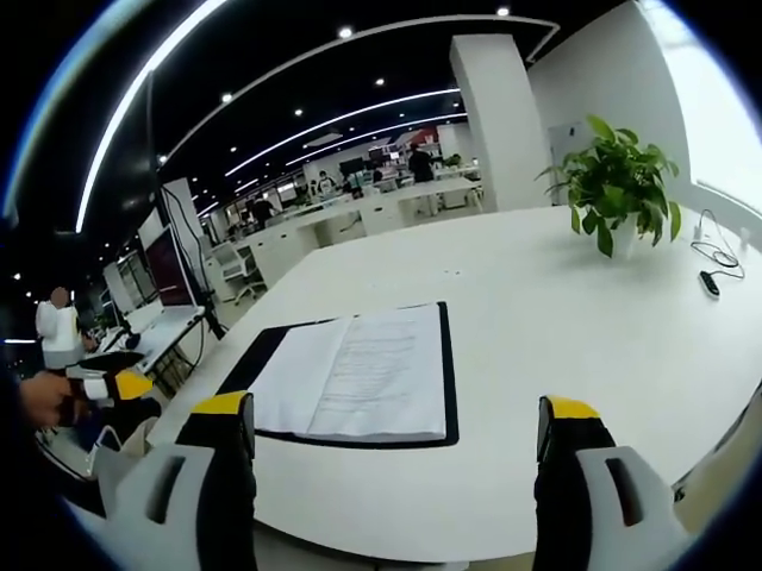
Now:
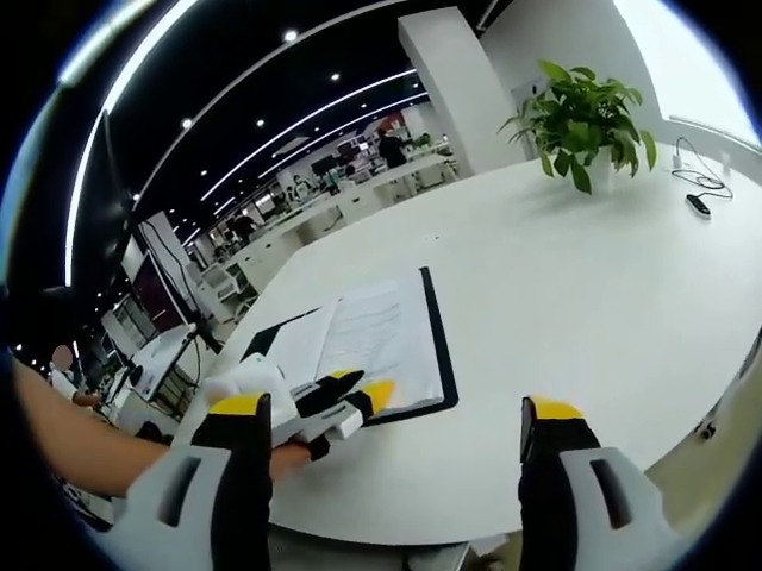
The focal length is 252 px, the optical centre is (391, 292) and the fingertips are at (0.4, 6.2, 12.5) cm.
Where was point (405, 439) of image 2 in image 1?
[404, 466]
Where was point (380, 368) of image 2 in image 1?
[388, 395]
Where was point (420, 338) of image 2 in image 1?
[431, 373]
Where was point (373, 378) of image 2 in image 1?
[380, 404]
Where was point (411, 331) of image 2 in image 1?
[423, 365]
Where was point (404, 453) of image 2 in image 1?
[401, 479]
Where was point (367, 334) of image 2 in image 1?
[379, 360]
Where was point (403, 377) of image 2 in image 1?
[409, 408]
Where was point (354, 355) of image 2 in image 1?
[364, 377]
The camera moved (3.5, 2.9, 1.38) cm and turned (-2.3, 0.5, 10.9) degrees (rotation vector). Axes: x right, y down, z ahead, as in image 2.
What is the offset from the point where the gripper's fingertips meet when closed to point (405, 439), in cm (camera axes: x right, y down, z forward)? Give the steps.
Same point in image 1: (404, 466)
Lens distortion: too large to triangulate
Depth ≈ 23.1 cm
Right of the camera ≈ 1.5 cm
Down from the camera ≈ 15.4 cm
From the fingertips = (right, down, depth) - fingertips = (1.5, 15.4, 23.1) - (0.4, 6.2, 12.5) = (1.1, 9.2, 10.6) cm
Is that point where the fingertips would close? no
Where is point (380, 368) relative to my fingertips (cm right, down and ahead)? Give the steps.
Same point in image 1: (388, 395)
Lens distortion: too large to triangulate
Depth ≈ 31.6 cm
Right of the camera ≈ -1.4 cm
Down from the camera ≈ 9.9 cm
From the fingertips = (right, down, depth) - fingertips = (-1.4, 9.9, 31.6) - (0.4, 6.2, 12.5) = (-1.8, 3.7, 19.1) cm
Is that point where the fingertips would close? no
